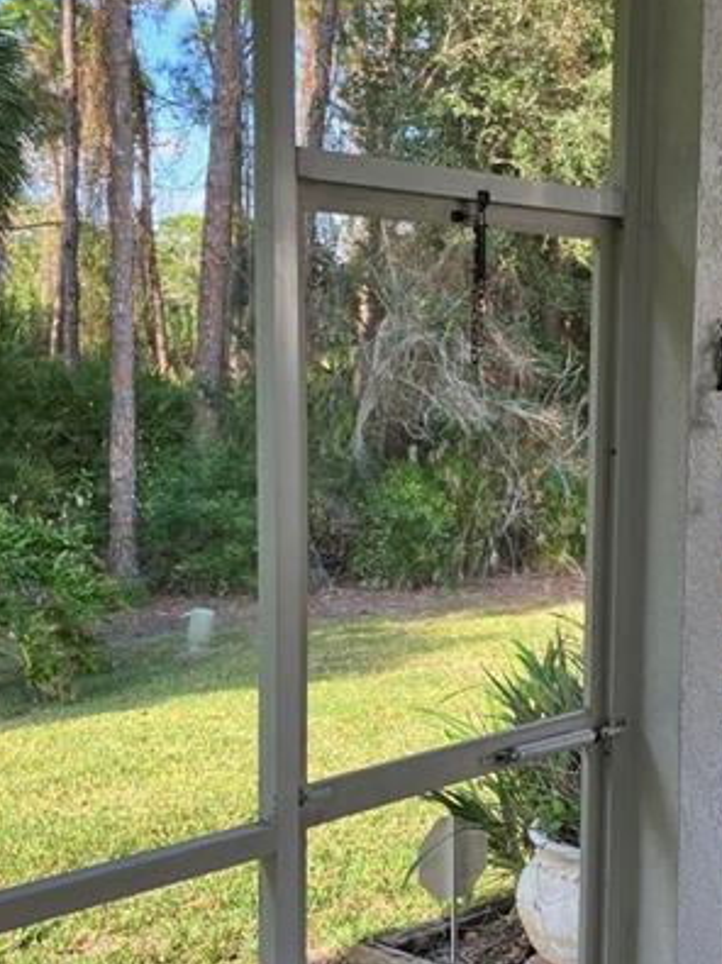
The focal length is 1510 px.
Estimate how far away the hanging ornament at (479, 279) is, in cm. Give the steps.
Edge pixels: (480, 190), (474, 369)
Real size ≈ 33.4 cm
Size in pixels = √((480 − 474)² + (369 − 190)²) = 179 px
Distance = focal length × real size / size in pixels = 1510 × 33.4 / 179 = 281.8 cm
